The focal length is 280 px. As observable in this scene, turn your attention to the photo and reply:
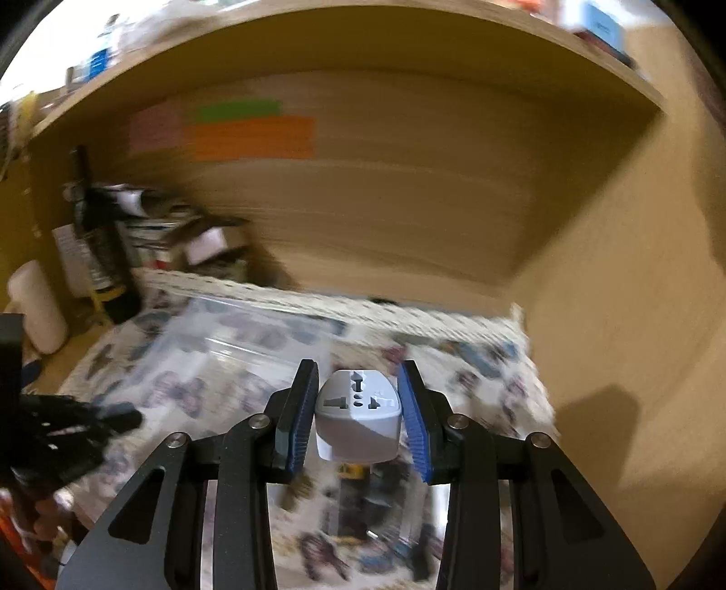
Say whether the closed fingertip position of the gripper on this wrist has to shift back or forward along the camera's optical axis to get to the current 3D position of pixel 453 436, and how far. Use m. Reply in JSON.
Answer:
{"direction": "back", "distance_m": 0.057}

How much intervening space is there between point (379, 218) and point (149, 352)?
1.211 ft

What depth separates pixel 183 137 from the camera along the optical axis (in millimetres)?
341

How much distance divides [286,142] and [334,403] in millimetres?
361

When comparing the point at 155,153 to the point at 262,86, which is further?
the point at 155,153

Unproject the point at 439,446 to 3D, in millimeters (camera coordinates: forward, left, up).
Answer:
(70, -24, -41)

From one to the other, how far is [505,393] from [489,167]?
0.952 ft

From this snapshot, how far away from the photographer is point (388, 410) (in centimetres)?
10.5

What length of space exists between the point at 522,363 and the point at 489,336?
64mm

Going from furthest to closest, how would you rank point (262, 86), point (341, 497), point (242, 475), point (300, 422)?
point (262, 86), point (341, 497), point (300, 422), point (242, 475)

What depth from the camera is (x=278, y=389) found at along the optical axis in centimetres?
28.5

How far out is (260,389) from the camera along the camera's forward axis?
0.282 m

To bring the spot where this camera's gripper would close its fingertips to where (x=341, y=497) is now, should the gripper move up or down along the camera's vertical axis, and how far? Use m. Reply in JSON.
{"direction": "down", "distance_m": 0.126}

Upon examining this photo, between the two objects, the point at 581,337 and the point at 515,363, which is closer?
the point at 581,337

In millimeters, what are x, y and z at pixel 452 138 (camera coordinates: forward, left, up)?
(303, -125, 211)

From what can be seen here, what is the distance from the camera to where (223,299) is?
37.5cm

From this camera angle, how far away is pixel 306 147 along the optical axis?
34.1cm

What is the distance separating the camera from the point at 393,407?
0.349 ft

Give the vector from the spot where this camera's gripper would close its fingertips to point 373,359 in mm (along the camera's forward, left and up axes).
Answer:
(200, -20, -33)

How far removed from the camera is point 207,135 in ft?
1.111

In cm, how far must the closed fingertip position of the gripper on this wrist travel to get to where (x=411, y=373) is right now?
3.3

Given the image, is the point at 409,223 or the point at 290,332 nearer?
the point at 290,332

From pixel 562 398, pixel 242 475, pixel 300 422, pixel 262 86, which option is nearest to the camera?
pixel 242 475

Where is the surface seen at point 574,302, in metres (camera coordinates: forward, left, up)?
(0.222, -0.222, -0.001)

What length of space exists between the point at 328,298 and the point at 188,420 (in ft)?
0.772

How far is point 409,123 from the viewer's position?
0.992ft

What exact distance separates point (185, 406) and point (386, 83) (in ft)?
1.472
